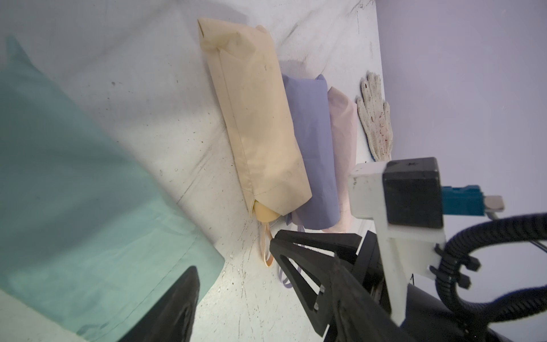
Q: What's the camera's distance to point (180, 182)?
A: 0.158 m.
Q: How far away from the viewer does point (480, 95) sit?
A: That's 0.398 m.
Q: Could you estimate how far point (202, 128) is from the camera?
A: Close to 0.170 m.
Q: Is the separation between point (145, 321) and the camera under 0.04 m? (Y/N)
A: N
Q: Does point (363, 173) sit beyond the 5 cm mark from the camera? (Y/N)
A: Y
